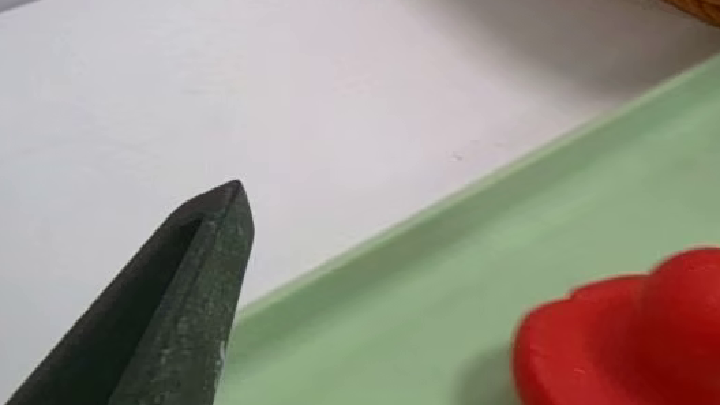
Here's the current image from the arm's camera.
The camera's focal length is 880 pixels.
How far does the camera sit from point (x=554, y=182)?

22.2 centimetres

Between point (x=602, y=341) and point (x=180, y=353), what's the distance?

9.8 centimetres

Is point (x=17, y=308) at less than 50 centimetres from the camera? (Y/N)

Y

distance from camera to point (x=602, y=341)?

16.7 centimetres

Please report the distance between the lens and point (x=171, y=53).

28.8 centimetres

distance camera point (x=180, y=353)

9.6 centimetres

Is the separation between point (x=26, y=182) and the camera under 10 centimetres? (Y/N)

N

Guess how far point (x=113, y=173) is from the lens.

25.2 centimetres

